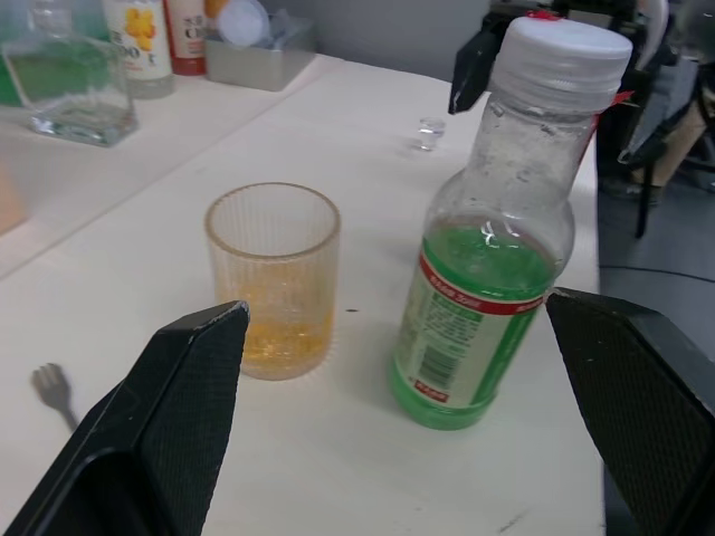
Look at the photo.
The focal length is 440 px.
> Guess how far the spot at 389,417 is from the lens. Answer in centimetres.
It's 24.4 cm away.
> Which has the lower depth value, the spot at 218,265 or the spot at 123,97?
The spot at 218,265, I think.
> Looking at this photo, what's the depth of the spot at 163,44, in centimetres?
The camera is 50.6 cm from the spot at 163,44.
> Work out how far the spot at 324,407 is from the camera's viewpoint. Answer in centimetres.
Depth: 24.7 cm.
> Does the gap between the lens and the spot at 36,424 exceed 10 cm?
yes
